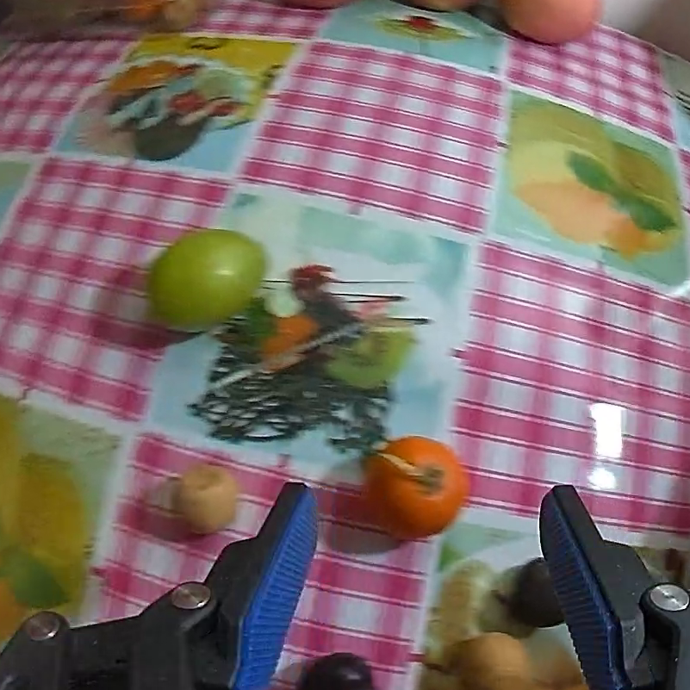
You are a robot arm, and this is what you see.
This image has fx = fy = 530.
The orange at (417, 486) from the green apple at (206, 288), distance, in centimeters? It's about 11 centimeters.
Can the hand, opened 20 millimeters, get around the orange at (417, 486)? Nope
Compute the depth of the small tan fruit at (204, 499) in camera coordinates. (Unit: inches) Around 7 inches.
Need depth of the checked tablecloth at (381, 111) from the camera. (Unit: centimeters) About 27 centimeters.
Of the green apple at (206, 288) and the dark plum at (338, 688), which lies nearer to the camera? The dark plum is closer.
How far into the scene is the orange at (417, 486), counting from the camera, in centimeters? Depth: 17 centimeters.
